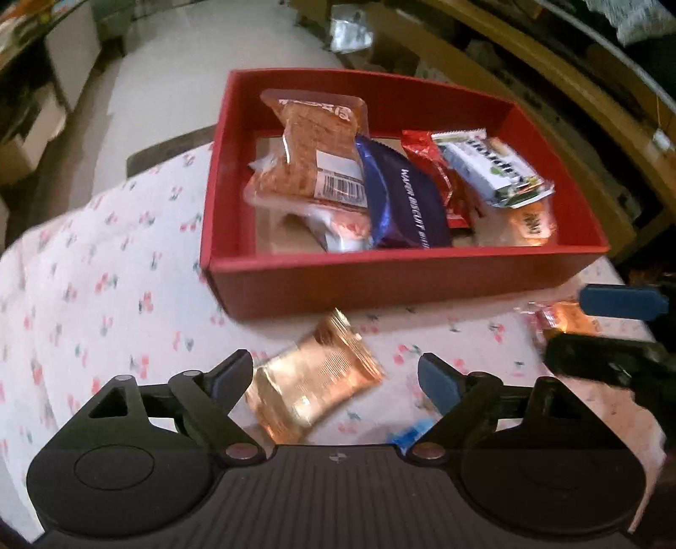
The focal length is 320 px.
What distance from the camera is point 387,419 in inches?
6.92

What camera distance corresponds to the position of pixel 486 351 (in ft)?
0.671

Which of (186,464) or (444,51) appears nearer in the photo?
(186,464)

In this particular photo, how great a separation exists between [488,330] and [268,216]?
0.596 feet

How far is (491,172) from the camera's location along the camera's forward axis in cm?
18.7

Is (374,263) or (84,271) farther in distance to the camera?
(84,271)

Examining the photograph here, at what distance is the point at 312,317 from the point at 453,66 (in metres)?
0.486

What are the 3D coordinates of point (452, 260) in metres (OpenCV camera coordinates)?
(0.059, -0.013, 0.155)

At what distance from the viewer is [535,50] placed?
0.894ft

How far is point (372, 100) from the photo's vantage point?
24.8cm

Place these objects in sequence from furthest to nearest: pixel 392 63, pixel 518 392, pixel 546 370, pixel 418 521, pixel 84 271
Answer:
pixel 392 63 → pixel 546 370 → pixel 84 271 → pixel 518 392 → pixel 418 521

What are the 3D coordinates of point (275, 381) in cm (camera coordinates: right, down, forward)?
(-3.4, 5.4, 16.8)

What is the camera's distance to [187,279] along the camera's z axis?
0.196m

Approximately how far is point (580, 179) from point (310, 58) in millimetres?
998

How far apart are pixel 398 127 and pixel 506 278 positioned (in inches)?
7.09

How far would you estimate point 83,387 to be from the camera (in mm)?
150

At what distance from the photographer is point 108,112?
68.4cm

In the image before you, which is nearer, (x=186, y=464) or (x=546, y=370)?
(x=186, y=464)

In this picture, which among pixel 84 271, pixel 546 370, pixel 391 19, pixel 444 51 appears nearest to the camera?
pixel 84 271

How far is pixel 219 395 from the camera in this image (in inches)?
4.04

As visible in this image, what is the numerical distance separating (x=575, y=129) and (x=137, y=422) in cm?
51.4

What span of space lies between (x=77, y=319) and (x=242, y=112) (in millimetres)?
208

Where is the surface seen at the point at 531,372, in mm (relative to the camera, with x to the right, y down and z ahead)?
(148, 67, 202)
